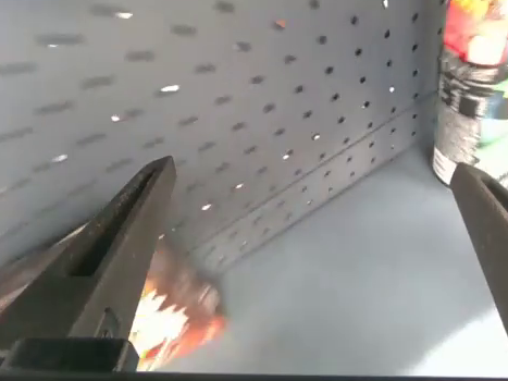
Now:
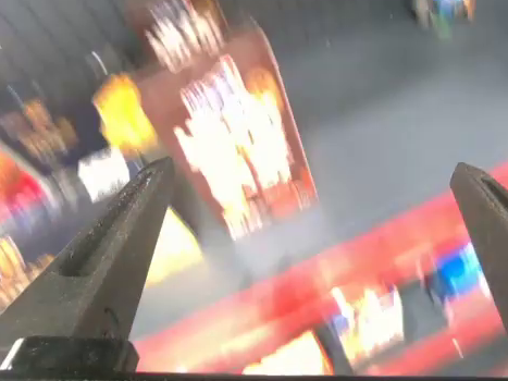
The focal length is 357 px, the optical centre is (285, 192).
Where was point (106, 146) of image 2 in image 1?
out of view
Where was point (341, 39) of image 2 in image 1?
[337, 224]
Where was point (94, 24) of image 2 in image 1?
out of view
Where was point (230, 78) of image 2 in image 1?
out of view
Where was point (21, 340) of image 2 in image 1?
on the gripper
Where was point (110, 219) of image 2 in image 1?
on the gripper
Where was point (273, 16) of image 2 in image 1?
[240, 218]
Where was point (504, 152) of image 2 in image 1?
out of view
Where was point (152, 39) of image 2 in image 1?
hidden
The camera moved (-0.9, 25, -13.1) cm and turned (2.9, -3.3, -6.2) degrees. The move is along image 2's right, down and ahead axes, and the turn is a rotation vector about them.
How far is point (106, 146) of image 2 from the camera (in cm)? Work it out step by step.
Match in image 1: out of view, so can't triangulate
Depth by eye ~ 41.3 cm
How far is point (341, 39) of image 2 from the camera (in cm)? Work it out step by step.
Match in image 1: (337, 224)
Lens distortion: small
Corrected for the turn = (337, 224) rotated by (-2.9, 3.3, 6.2) degrees = (354, 249)
Shift in y = 249 - 39 = 210 px
Pixels from centre = 249 - 192 = 57 px
Depth = (focal length * move down - pixels from centre * move ahead) / shift = (357 * 25 - 57 * (-13.1)) / 210 = (8925 - (-746.7)) / 210 = 9671.7 / 210 = 46.1 cm
